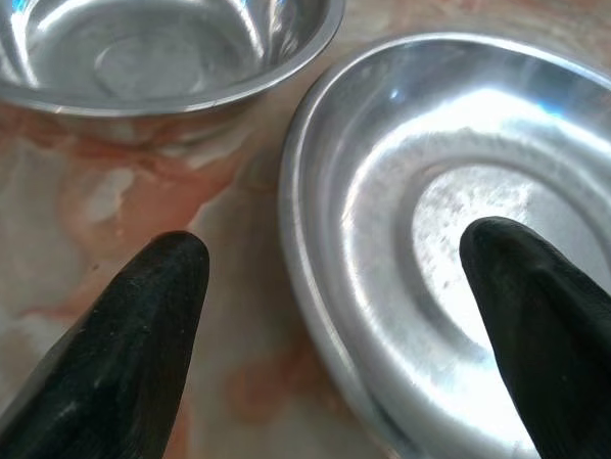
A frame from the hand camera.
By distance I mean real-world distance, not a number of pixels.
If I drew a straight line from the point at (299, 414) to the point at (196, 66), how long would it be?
The point at (196, 66) lies at a distance from the point at (299, 414) of about 5.7 inches.
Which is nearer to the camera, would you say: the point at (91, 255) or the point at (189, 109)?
In the depth comparison of the point at (91, 255) and the point at (189, 109), the closer one is the point at (189, 109).
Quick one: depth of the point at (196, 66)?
The estimated depth of the point at (196, 66) from the camera is 7.0 inches.
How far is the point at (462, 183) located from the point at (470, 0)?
Taking depth into account, the point at (462, 183) and the point at (470, 0) are 6.6 inches apart.
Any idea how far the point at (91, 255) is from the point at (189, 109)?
The actual distance between the point at (91, 255) and the point at (189, 109) is close to 2.4 inches.
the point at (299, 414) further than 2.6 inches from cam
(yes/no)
yes
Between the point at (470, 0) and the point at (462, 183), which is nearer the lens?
When the point at (462, 183) and the point at (470, 0) are compared by distance to the camera, the closer is the point at (462, 183).
